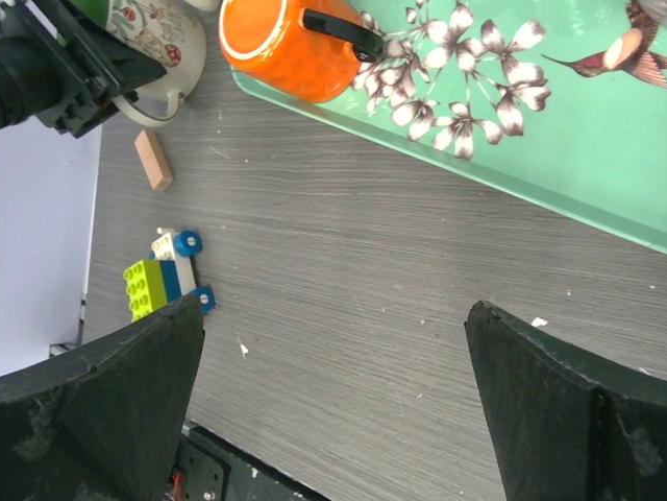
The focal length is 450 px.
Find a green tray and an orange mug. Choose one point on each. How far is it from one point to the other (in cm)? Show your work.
Green tray: pixel (647, 159), depth ≈ 26.0 cm
Orange mug: pixel (297, 42), depth ≈ 31.8 cm
Difference in the image plane ≈ 23.0 cm
Depth difference = 31.8 - 26.0 = 5.8 cm
Total distance = sqrt(difference in the image plane^2 + depth difference^2) = sqrt(23.0^2 + 5.8^2) = 23.7 cm
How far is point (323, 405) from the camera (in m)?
0.394
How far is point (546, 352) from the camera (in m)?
0.097
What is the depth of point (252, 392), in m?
0.444
